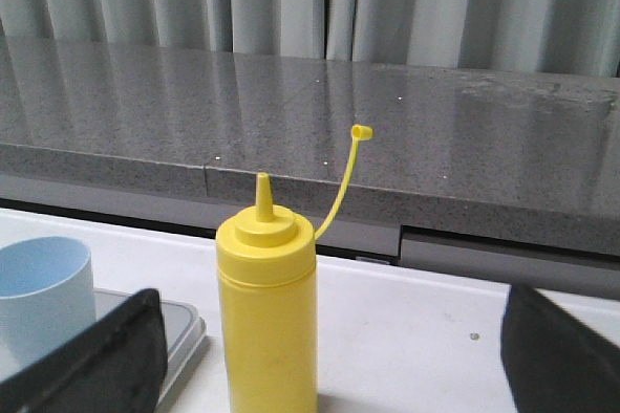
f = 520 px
the cup offset from fingertips along pointing direction: 19.2 centimetres.
required lateral move for the cup: Left.
